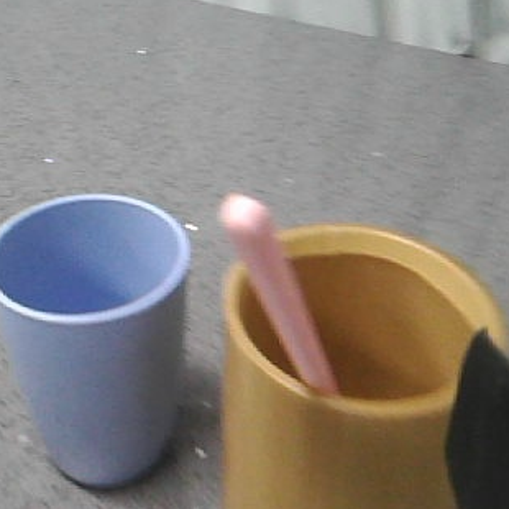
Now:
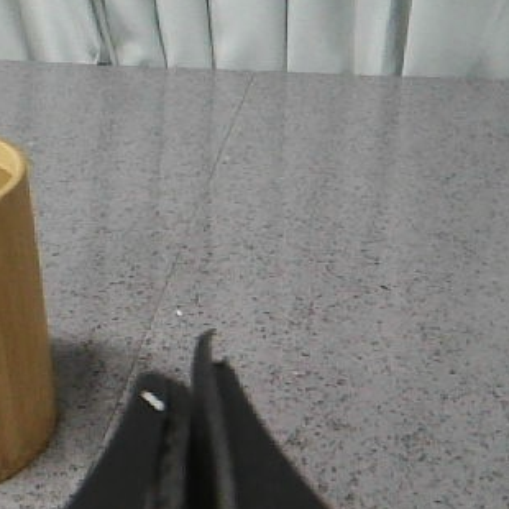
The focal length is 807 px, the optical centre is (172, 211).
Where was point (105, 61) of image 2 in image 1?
[471, 53]
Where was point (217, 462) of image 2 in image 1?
on the gripper
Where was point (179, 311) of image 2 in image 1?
out of view
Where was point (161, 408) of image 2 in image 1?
on the gripper
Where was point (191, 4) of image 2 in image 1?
out of view
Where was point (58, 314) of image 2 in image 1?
hidden
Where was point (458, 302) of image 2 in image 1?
out of view
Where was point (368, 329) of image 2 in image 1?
out of view
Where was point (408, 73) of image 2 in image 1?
out of view
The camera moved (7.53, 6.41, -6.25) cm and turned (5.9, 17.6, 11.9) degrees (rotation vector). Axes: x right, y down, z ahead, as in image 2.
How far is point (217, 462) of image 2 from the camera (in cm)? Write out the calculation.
Same point in image 1: it moves with the camera, so can't triangulate
Depth by eye ≈ 8.7 cm
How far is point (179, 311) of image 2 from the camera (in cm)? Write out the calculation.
Same point in image 1: out of view, so can't triangulate
Depth by eye ≈ 44.3 cm
